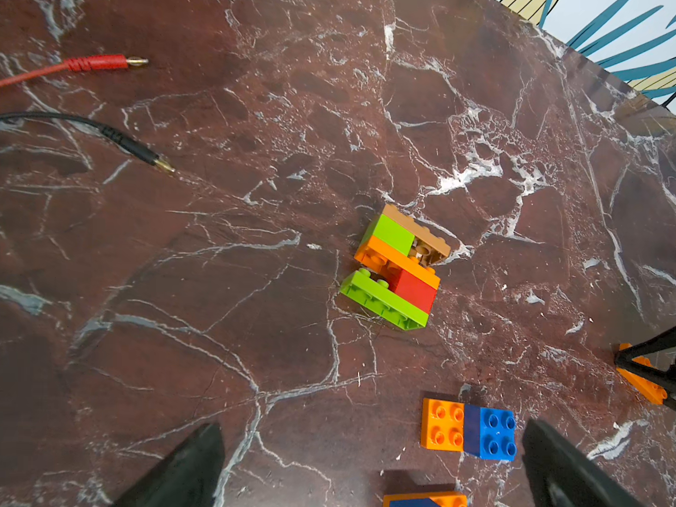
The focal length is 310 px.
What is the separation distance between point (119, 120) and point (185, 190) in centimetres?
6.1

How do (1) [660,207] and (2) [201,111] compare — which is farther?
(1) [660,207]

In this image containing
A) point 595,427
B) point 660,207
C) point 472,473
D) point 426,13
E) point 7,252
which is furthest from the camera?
point 660,207

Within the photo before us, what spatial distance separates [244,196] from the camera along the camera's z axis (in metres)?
0.240

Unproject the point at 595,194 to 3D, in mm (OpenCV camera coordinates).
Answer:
(343, -73, 378)

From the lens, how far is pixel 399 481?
0.216 m

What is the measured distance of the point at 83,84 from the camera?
0.752 ft

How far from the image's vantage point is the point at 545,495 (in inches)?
3.01

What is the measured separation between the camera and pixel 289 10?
30.1 centimetres

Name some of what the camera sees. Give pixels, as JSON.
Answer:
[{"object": "oblong orange brick", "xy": [644, 385]}]

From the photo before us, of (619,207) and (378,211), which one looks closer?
(378,211)

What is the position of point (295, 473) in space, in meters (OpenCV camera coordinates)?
(-0.026, 0.132, 0.199)

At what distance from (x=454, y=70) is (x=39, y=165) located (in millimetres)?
378

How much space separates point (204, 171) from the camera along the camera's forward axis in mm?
237

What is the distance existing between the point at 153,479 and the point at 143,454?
0.139 m

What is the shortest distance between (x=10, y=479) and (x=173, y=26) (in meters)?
0.287

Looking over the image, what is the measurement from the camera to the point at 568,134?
1.294ft

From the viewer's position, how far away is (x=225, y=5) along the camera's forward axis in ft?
0.921
